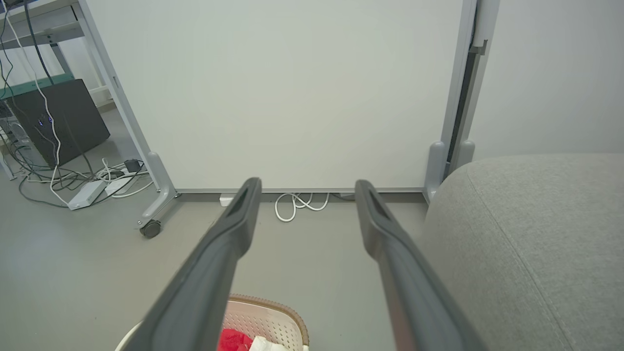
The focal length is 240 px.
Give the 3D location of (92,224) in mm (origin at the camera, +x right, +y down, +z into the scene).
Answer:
(-873, 202, 927)

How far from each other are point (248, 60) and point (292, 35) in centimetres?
13.7

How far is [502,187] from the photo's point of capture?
32.5cm

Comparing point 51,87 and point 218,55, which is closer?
point 218,55

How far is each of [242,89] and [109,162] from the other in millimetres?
1364

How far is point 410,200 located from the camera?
850 millimetres

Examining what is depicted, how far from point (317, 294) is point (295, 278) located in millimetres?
76

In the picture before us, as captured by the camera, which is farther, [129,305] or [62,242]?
[62,242]

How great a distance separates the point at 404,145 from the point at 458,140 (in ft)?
0.494

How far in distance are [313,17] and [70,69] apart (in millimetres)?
2216

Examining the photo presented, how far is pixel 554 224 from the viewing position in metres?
0.248

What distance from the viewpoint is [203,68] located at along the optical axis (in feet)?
2.193

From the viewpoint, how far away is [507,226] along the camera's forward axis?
275 mm

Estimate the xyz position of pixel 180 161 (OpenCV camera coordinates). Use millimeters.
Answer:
(-473, -46, 863)

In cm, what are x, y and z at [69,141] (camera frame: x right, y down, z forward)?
(-160.8, -22.0, 152.9)

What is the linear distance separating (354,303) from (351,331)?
0.205ft

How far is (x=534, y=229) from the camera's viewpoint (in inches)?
9.99

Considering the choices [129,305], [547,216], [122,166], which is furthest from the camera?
[122,166]

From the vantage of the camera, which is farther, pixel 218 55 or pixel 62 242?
pixel 62 242

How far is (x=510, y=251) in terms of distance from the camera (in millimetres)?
253

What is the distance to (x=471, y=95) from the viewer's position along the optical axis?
1.984 feet

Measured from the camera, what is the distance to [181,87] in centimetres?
70.7

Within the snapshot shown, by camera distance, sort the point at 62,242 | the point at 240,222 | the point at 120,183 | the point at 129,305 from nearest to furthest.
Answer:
the point at 240,222, the point at 129,305, the point at 62,242, the point at 120,183
